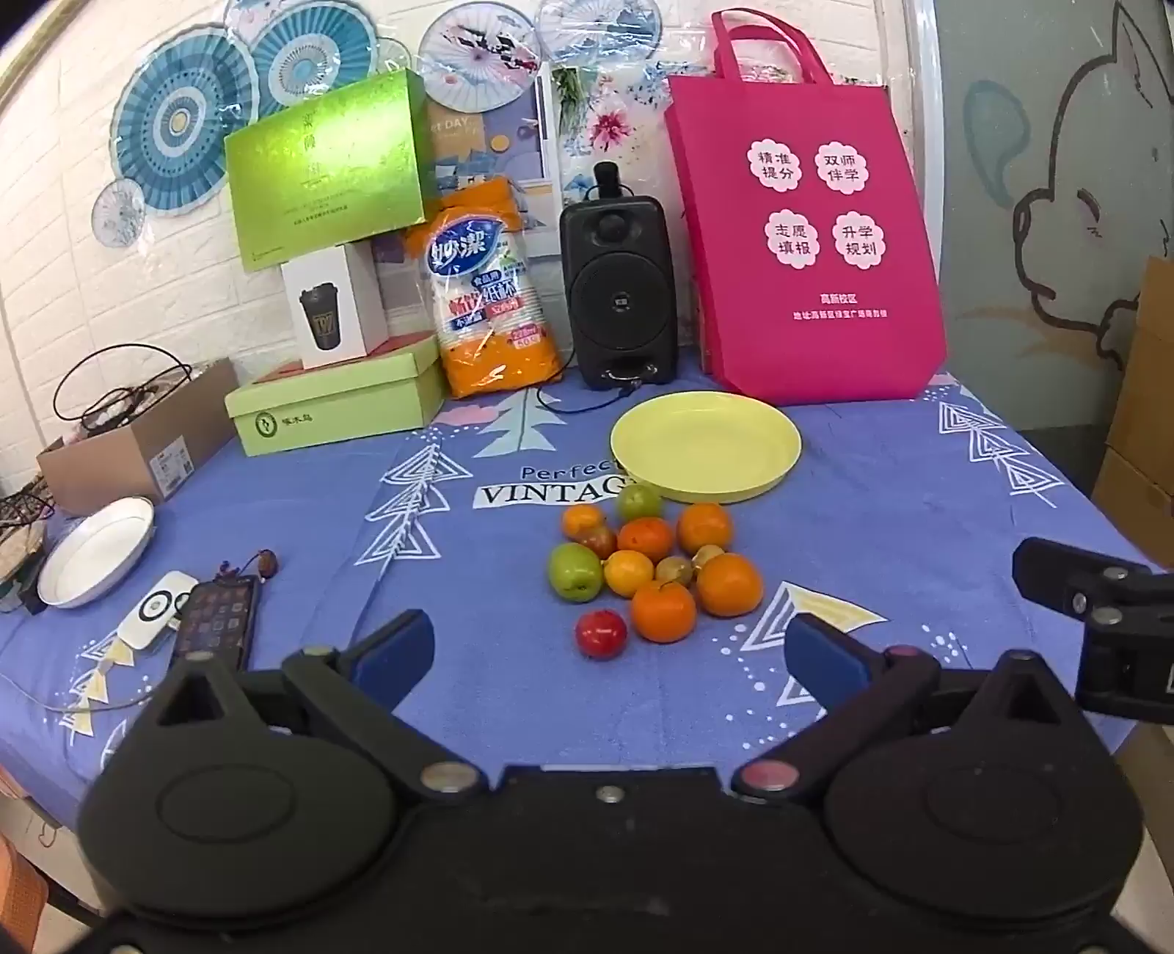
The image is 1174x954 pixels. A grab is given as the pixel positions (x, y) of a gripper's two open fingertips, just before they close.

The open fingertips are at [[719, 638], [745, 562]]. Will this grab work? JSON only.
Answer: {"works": true}

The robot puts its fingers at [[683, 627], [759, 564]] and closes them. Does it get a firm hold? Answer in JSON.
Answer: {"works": false, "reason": "blocked"}

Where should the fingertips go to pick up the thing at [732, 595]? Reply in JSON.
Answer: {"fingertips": [[688, 582], [776, 596]]}

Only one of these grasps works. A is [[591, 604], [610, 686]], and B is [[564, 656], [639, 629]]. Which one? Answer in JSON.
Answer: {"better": "A", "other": "blocked"}

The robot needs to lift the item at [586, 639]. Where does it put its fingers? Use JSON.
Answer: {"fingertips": [[594, 684], [610, 604]]}

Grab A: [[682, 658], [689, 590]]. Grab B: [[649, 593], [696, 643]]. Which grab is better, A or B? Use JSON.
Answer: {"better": "B", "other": "blocked"}

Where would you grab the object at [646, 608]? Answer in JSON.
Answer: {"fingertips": [[627, 595], [683, 660]]}

